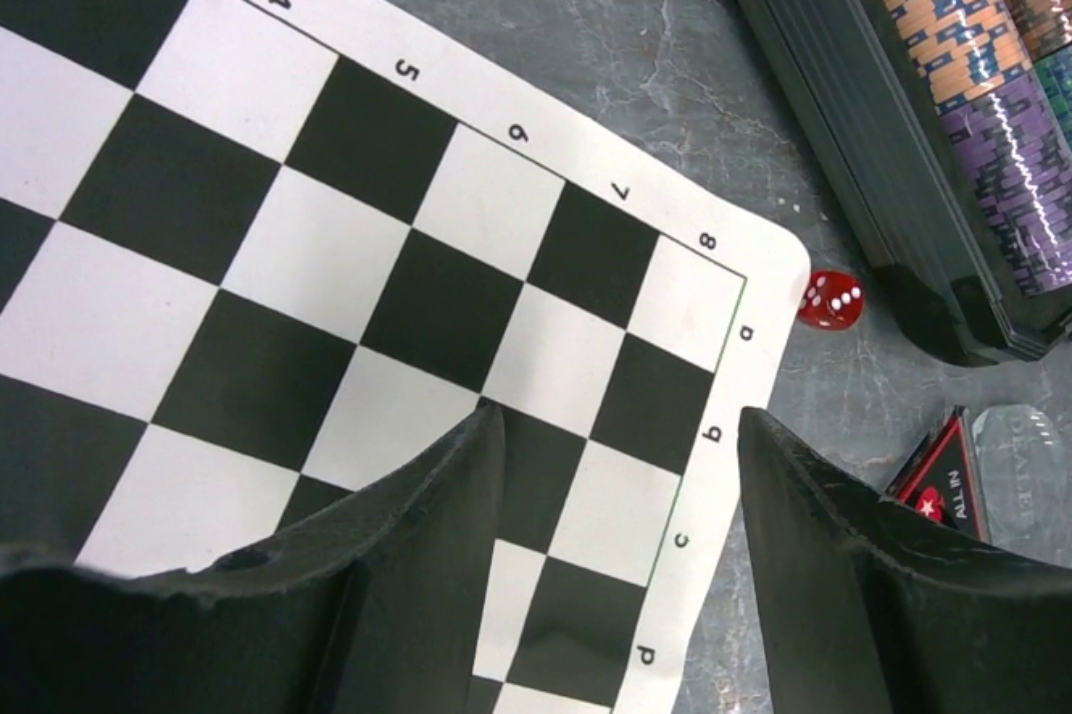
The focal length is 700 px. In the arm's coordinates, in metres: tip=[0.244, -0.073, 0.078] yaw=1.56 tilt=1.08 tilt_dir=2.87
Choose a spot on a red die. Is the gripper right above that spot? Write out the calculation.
Red die: at (834, 297)
Going straight down, the gripper lands at: (523, 430)
Gap right in the image: about 0.109 m
Gap up in the image: about 0.047 m
Image right, in the arm's axes = (cos(yaw), sin(yaw)) = (cos(1.56), sin(1.56)) = (0.011, 1.000)
Image up, in the arm's axes = (-sin(yaw), cos(yaw)) = (-1.000, 0.011)
Move = gap right * image right + gap up * image up = 0.109 * (0.011, 1.000) + 0.047 * (-1.000, 0.011) = (-0.046, 0.110) m
New position = tip + move = (0.244, -0.073) + (-0.046, 0.110) = (0.198, 0.037) m
Distance to move = sqrt((-0.046)^2 + 0.110^2) = 0.119 m
Lined up (within 0.02 m)? 0.119 >= 0.02, so no
